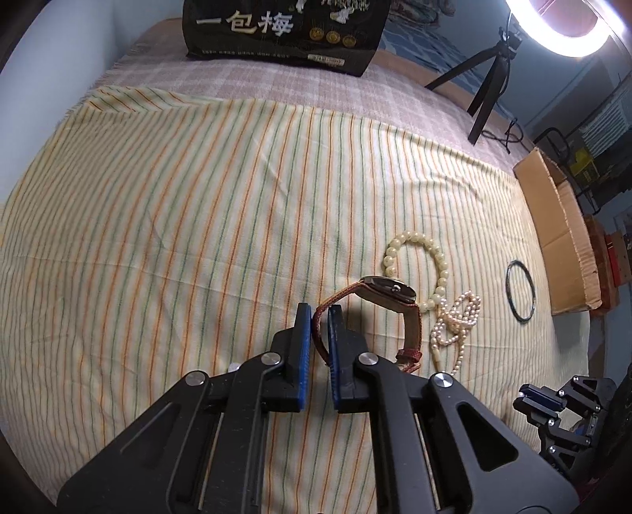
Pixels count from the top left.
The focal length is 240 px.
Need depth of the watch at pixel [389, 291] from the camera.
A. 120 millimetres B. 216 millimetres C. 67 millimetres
A.

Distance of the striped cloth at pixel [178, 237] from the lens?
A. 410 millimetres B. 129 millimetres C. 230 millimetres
B.

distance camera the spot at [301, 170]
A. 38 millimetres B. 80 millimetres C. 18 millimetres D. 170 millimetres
D.

